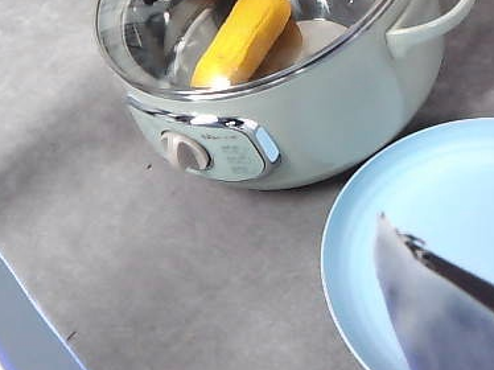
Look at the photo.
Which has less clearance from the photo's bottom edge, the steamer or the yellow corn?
The steamer
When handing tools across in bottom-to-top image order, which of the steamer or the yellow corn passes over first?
The steamer
